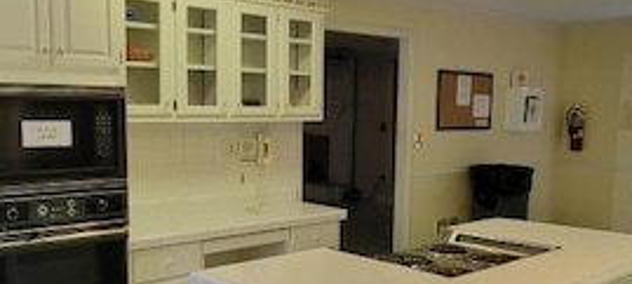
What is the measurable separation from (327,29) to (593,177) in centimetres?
373

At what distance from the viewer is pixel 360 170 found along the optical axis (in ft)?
31.1

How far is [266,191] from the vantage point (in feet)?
14.8

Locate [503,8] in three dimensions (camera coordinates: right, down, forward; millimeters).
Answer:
(1636, -1159, 5919)

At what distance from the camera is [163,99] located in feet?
11.9

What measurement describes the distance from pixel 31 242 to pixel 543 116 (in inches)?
215

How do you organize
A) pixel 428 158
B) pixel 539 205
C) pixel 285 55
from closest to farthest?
pixel 285 55
pixel 428 158
pixel 539 205

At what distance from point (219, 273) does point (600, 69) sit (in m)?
5.87

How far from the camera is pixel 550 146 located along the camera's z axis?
7.14 m

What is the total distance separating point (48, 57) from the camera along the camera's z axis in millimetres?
2867

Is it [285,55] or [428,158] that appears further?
[428,158]

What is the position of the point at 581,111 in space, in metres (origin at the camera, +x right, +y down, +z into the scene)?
(2.76, -0.31, 7.02)

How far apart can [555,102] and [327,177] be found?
3668mm

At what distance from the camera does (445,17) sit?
5.74m

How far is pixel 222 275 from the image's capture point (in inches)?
82.2

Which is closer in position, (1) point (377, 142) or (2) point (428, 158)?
(2) point (428, 158)

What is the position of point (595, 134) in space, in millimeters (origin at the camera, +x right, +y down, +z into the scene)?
(2885, -63, 6959)

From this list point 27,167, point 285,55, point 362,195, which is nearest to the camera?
point 27,167

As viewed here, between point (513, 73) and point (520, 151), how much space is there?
0.81 metres

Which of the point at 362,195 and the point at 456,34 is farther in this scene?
the point at 362,195

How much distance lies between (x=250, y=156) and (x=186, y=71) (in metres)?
0.86

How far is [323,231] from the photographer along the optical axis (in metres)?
4.10

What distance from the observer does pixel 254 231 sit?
374cm
